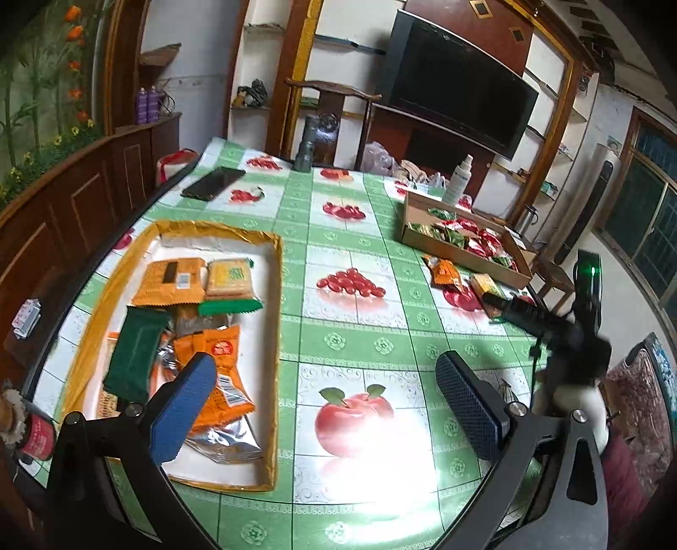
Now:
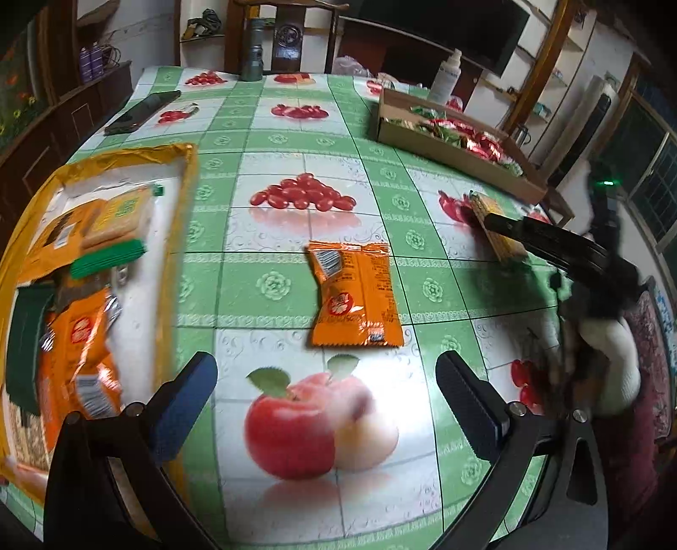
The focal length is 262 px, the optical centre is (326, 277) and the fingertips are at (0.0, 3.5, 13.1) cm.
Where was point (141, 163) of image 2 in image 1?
[234, 238]
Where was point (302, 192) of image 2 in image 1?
[351, 282]
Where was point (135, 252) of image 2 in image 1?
[253, 308]
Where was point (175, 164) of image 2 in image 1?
[263, 247]
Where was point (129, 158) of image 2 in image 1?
[225, 232]
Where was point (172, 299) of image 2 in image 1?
[277, 342]
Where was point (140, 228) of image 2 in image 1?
[252, 292]
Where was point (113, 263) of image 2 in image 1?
[233, 311]
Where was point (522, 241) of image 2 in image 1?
[510, 319]
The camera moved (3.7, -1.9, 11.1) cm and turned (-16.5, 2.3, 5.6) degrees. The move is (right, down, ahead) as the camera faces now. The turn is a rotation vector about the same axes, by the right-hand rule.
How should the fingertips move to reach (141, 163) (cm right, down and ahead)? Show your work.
Same point in image 1: (234, 238)
Lens distortion: too large to triangulate
Depth: about 18.7 cm
Right of the camera: about -17.8 cm
Down from the camera: about -11.1 cm
From the fingertips = (right, down, depth) - fingertips = (-17.8, -11.1, 18.7) - (0.0, 3.5, 13.1) = (-17.8, -14.6, 5.6) cm
Between the fingers? no
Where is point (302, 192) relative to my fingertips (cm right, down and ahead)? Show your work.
Same point in image 1: (351, 282)
Lens distortion: small
Corrected for the turn = (351, 282) rotated by (16.5, -2.3, -5.6) degrees = (338, 203)
Shift in x = 338 - 302 = 36 px
Pixels from centre = 338 - 326 = 12 px
Depth = (focal length * move right - pixels from centre * move ahead) / shift = (262 * 3.7 - 12 * 11.1) / 36 = (969.4 - 133.2) / 36 = 836.2 / 36 = 23.2 cm
Right of the camera: about -2.2 cm
Down from the camera: about -7.9 cm
From the fingertips = (right, down, depth) - fingertips = (-2.2, -7.9, 23.2) - (0.0, 3.5, 13.1) = (-2.2, -11.4, 10.1) cm
Between the fingers? no
